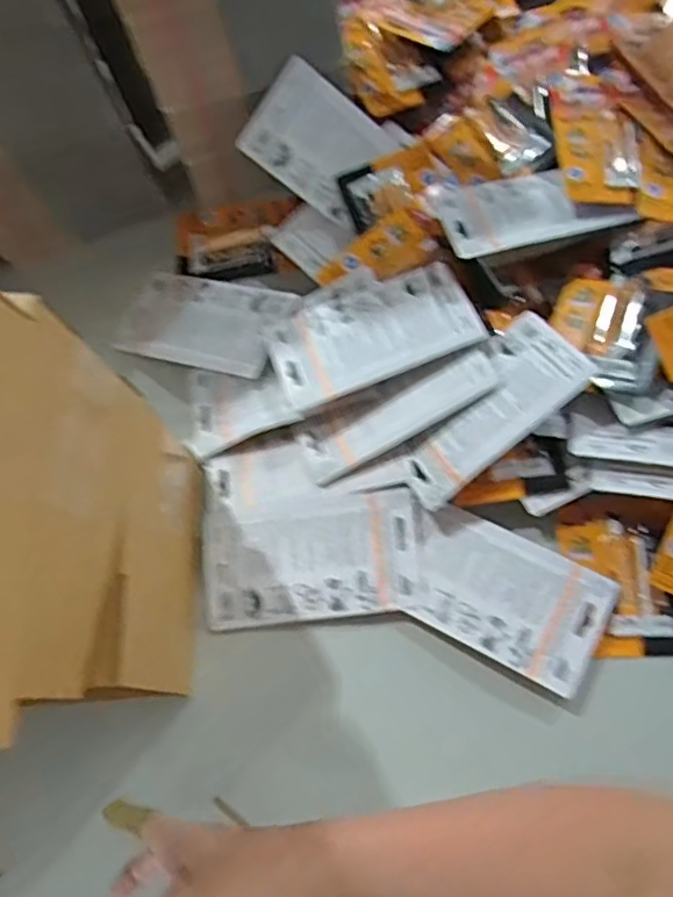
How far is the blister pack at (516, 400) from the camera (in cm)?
65.1
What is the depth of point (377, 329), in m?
0.677
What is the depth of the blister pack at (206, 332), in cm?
74.1
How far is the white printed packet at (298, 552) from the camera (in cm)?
63.8
